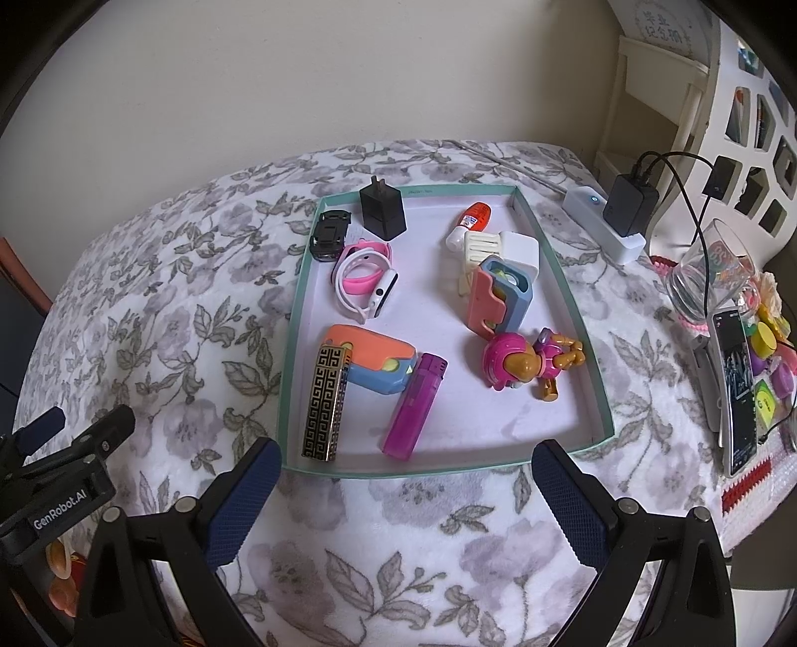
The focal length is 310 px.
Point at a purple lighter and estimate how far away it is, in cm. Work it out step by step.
Position in the image: (427, 376)
Endpoints: (394, 457), (436, 356)
Size in the image = sqrt((436 - 394)**2 + (457 - 356)**2) = 109 px
True size ~ 7.8 cm
Depth = focal length * true size / size in the image = 310 * 7.8 / 109 = 22.2 cm
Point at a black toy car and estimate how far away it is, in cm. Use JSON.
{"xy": [328, 239], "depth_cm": 27.4}
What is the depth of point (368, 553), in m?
0.172
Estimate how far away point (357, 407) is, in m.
0.222
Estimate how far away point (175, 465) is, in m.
0.206
